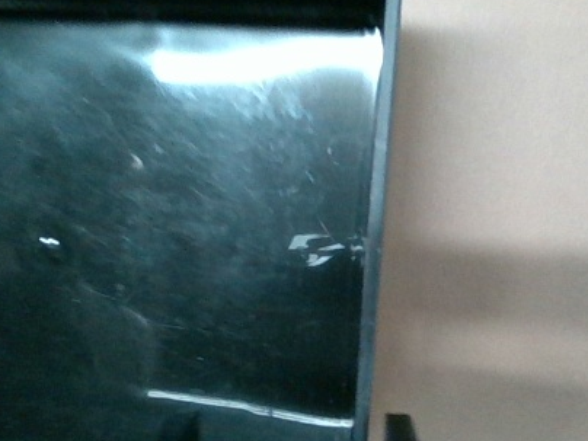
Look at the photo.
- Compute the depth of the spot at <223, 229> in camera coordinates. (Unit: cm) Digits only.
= 26.2
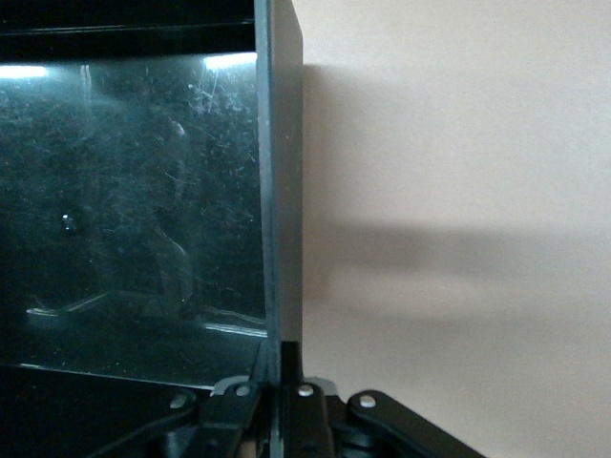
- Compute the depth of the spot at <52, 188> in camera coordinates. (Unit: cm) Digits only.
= 23.0
